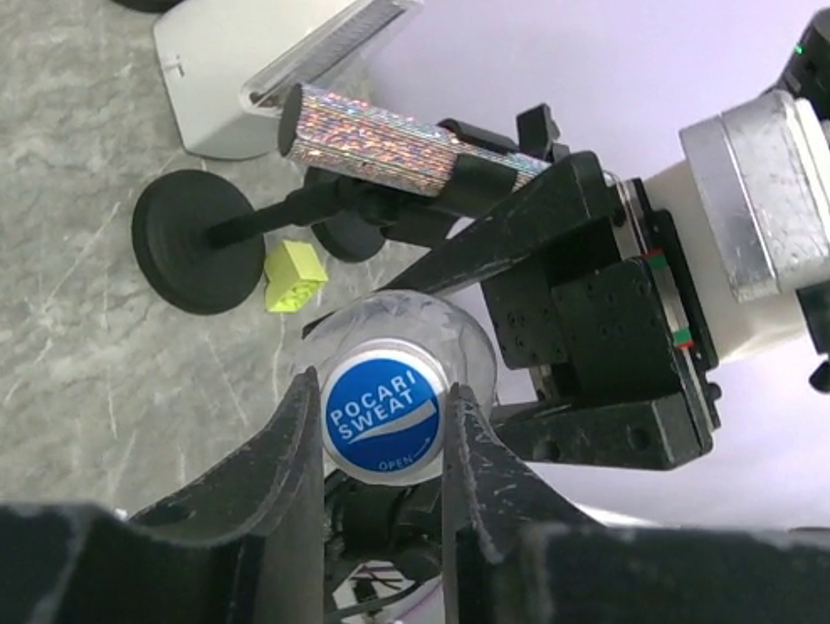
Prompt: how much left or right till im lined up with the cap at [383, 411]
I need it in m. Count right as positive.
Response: -0.001

